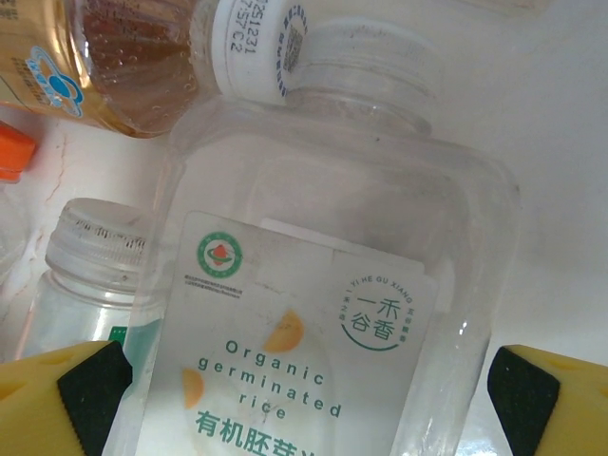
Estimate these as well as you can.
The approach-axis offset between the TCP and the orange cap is 8.2cm.
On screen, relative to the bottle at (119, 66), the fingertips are lower.
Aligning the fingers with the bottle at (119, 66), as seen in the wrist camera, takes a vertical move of 6.7cm up.
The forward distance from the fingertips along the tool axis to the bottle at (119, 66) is 3.7cm.
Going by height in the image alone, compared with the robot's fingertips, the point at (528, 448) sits lower.
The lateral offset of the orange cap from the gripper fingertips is 12.0cm left.
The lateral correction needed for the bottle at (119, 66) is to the left.
